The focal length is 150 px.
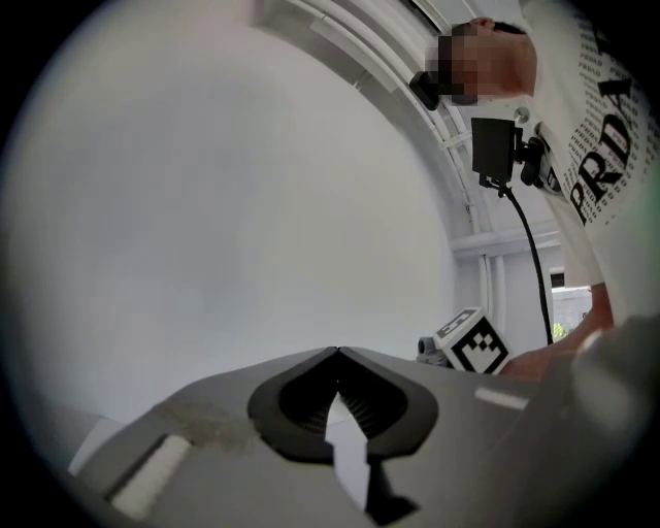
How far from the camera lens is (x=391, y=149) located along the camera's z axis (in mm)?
955

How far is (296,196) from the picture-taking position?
46.9 centimetres

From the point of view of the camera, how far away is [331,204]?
0.555 m

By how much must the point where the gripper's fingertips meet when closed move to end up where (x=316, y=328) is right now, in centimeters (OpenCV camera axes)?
(-5.9, 14.4, 35.8)

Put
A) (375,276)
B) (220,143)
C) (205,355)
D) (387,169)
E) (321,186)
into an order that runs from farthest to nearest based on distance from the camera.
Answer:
(387,169)
(375,276)
(321,186)
(220,143)
(205,355)

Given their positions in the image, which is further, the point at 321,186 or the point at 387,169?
the point at 387,169

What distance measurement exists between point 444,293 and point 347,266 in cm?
131.3

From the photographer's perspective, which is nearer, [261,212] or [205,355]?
[205,355]

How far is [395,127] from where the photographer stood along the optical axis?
112.8 centimetres

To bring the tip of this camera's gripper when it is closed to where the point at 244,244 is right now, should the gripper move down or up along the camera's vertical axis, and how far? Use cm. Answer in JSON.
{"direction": "up", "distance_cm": 10.7}

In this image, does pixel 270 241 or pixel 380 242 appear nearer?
pixel 270 241

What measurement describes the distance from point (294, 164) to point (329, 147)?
8.98 inches

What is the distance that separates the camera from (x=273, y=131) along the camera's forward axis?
431 millimetres

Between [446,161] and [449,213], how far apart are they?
0.815 m

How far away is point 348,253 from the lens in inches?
22.84

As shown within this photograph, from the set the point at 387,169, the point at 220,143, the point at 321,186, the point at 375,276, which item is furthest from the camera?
the point at 387,169

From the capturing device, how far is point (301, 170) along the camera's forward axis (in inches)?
19.21

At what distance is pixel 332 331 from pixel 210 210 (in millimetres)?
505

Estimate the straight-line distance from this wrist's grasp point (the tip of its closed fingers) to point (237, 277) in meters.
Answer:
0.338

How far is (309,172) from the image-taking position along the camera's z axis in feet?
1.666

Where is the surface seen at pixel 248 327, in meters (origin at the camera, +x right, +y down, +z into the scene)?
(-0.211, 0.155, 0.348)

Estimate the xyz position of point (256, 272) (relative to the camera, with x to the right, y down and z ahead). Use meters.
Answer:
(-0.196, 0.018, 0.377)

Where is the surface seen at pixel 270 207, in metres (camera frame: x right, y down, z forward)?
(-0.176, -0.167, 0.415)

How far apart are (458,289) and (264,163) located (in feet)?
7.935

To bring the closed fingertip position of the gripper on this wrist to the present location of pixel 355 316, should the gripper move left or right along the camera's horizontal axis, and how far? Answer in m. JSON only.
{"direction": "right", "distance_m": 0.080}

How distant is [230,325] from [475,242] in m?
2.213

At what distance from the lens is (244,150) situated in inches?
14.59
